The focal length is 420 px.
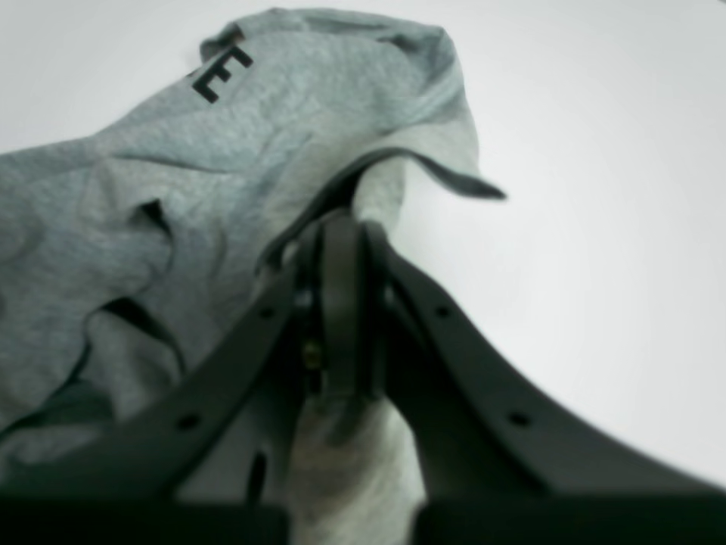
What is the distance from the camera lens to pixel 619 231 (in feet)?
0.99

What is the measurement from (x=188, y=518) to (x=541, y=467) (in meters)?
0.04

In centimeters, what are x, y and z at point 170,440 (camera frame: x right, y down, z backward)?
(-2.6, 2.3, -5.5)

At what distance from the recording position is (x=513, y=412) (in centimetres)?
6.1

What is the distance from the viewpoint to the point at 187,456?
0.05 m

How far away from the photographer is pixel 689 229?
0.31m

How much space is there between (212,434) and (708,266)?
0.37m

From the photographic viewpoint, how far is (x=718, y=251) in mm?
309

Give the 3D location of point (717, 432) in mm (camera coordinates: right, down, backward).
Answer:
(217, 98, -255)

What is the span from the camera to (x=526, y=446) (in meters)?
0.05

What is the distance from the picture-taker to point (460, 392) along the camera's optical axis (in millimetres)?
65

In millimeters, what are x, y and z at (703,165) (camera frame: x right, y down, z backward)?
(277, -87, -339)

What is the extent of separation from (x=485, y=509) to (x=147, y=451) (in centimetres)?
4.2

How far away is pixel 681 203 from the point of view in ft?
1.05

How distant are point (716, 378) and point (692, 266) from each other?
80 mm

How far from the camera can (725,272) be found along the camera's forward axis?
30.3cm
